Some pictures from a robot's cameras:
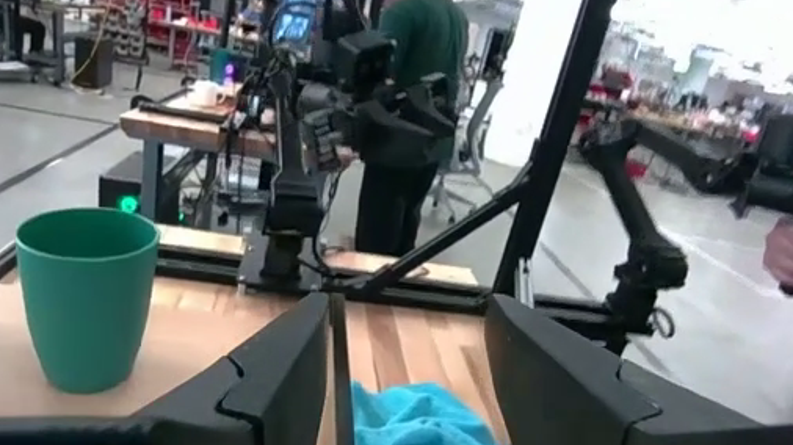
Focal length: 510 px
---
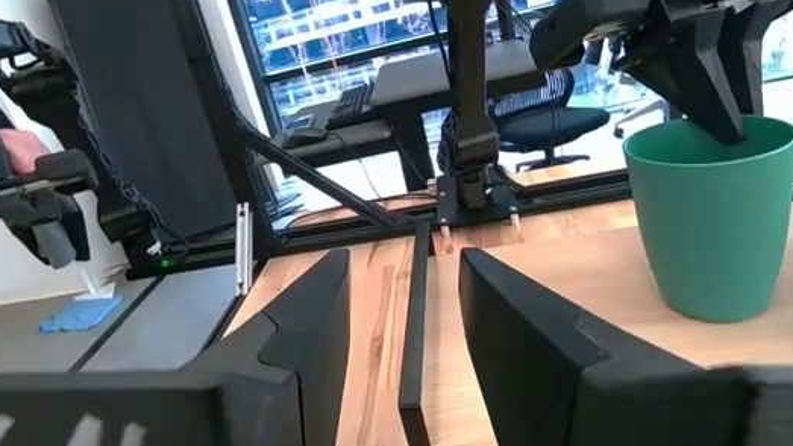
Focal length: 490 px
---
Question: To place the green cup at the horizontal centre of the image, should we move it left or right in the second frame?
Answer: left

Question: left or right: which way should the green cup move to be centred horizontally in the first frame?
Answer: right

